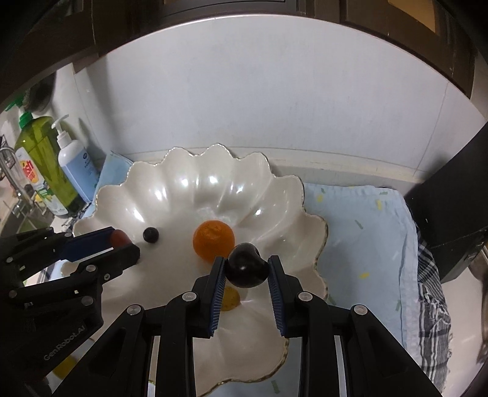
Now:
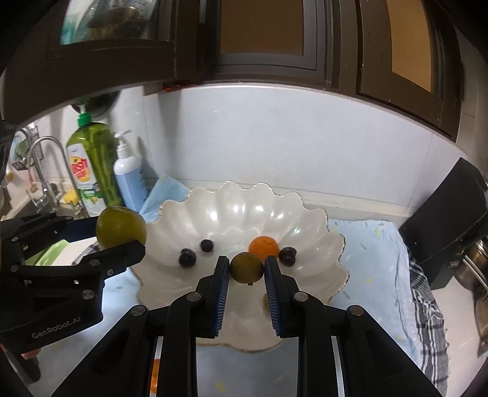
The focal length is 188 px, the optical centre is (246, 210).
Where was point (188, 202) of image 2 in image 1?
[127, 183]
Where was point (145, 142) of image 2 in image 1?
[85, 121]
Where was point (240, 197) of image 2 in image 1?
[190, 166]
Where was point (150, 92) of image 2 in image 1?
[83, 67]
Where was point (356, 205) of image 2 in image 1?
[349, 166]
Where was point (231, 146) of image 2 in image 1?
[171, 104]
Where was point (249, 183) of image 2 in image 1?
[201, 146]
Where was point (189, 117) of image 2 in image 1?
[120, 82]
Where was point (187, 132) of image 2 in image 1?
[120, 100]
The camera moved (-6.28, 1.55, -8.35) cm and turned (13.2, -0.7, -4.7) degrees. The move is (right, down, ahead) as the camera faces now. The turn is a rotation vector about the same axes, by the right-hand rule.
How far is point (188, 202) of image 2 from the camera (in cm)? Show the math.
Match in image 1: (127, 183)
Lens distortion: too large to triangulate
Estimated depth ~ 31.8 cm
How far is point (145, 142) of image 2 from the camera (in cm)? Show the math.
Match in image 1: (85, 121)
Lens distortion: too large to triangulate
Estimated depth ~ 33.9 cm
